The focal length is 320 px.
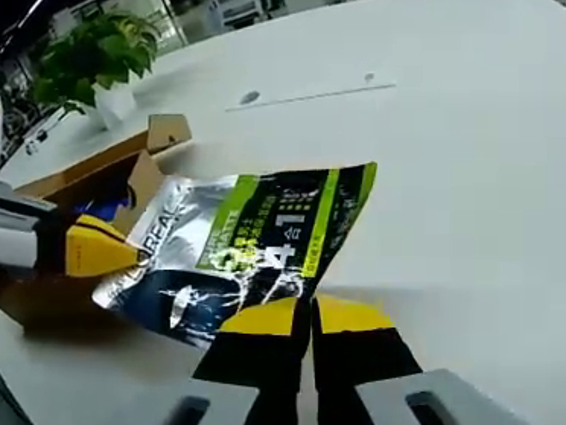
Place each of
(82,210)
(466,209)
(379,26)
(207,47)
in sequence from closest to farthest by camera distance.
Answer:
(466,209) → (82,210) → (379,26) → (207,47)

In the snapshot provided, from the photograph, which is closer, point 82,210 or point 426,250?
point 426,250

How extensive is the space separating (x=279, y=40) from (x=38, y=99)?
0.662m

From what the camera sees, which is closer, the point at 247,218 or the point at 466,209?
the point at 247,218

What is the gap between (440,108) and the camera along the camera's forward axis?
338 mm

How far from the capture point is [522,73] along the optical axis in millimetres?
320

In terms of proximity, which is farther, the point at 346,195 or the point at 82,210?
the point at 82,210

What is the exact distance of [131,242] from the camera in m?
0.196

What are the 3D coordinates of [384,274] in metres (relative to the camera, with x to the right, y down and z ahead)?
(0.076, 0.050, 0.236)

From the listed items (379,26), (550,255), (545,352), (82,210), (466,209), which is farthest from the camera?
(379,26)

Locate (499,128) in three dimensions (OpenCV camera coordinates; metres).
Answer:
(0.234, -0.082, 0.281)

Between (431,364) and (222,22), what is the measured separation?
347.7 centimetres

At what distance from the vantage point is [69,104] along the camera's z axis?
0.659 meters

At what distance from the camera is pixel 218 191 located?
21.1cm

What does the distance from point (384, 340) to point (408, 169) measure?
0.248 m

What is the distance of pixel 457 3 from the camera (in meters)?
0.558

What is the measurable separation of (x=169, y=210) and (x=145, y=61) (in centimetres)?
62.4

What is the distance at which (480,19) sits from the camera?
46.8cm

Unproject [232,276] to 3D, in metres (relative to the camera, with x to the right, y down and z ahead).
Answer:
(-0.027, 0.034, 0.164)

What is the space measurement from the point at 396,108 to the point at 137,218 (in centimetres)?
32.2

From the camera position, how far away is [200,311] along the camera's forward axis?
15.6cm

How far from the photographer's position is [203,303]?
159 millimetres

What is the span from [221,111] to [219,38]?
63.4cm
